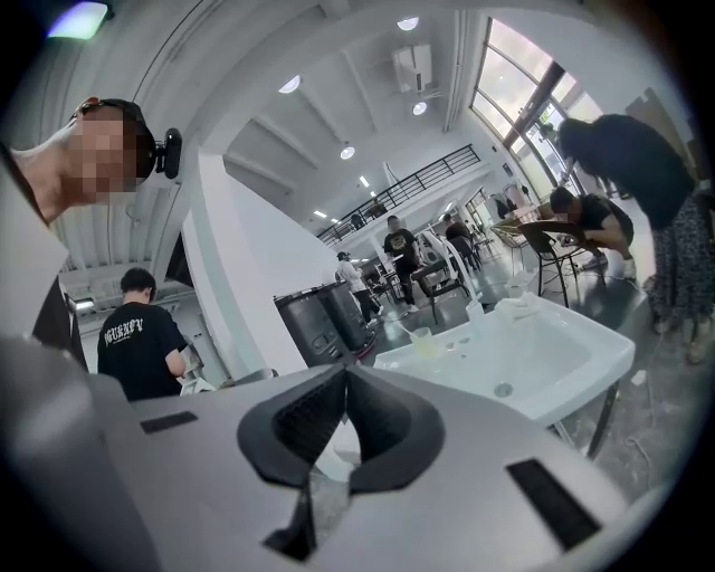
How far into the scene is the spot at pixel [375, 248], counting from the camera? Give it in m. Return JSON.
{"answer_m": 6.06}
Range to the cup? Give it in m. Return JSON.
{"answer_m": 0.56}
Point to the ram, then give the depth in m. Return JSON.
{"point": null, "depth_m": null}
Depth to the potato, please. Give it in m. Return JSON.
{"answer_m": null}
